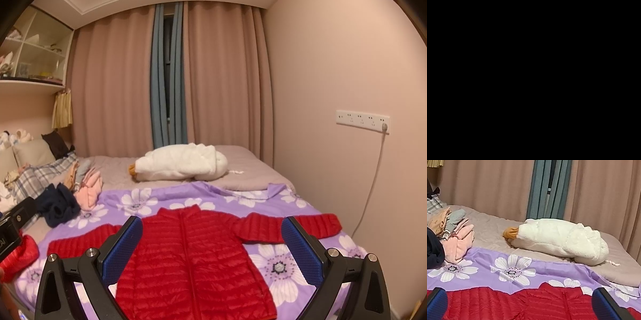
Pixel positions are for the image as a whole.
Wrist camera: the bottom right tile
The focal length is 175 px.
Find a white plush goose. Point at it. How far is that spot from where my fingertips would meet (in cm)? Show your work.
Where the fingertips would meet: at (522, 286), depth: about 13.1 cm
White plush goose: at (557, 239), depth: about 89.9 cm
Forward = object depth - fingertip depth = 89.9 - 13.1 = 76.8 cm
Right of the fingertips: about 18.3 cm
Down from the fingertips: about -4.4 cm
Distance = sqrt(forward^2 + right^2 + down^2) = sqrt(76.8^2 + 18.3^2 + (-4.4)^2) = 79.1 cm
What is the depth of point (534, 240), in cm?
92.5
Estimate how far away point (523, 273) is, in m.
0.82
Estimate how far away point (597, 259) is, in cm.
85.9
